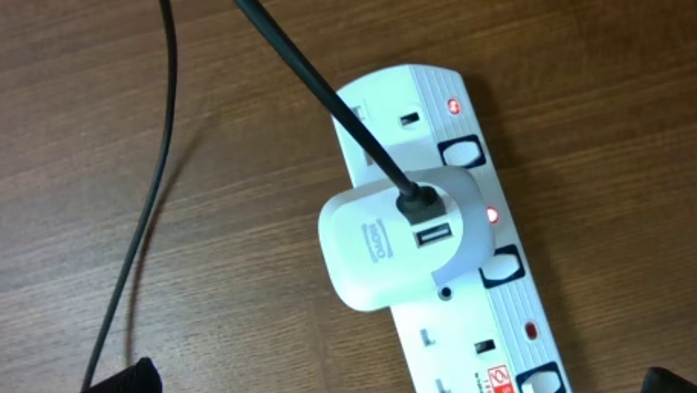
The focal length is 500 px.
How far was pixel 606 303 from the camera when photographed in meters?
0.224

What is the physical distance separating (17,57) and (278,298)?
0.724 ft

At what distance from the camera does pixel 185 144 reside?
28.7 centimetres

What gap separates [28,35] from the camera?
32.1 cm

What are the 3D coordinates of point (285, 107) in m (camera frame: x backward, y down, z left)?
(-0.276, -0.048, 0.033)

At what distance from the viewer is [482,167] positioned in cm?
22.7

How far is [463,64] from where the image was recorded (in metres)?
0.257

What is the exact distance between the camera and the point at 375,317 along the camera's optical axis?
24.9 centimetres

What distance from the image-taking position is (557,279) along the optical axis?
0.757 ft

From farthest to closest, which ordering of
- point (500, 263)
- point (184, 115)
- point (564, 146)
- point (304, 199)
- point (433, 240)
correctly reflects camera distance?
1. point (184, 115)
2. point (304, 199)
3. point (564, 146)
4. point (500, 263)
5. point (433, 240)

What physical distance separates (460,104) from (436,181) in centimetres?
5.7

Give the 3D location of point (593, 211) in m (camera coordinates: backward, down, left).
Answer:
(-0.231, 0.007, -0.120)

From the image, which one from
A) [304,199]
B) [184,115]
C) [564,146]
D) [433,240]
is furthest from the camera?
[184,115]

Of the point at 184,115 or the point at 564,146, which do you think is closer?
the point at 564,146

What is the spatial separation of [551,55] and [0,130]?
1.046 feet

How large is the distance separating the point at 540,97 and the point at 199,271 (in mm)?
201

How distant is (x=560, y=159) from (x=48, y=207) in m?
0.285

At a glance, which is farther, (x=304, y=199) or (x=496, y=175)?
(x=304, y=199)

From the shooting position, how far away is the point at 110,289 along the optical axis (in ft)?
0.936

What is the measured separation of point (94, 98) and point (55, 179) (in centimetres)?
5.2

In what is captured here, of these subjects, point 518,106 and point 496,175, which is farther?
point 518,106

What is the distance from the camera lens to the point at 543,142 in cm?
24.2

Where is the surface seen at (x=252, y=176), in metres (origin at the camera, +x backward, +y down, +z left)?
(-0.275, -0.011, 0.050)
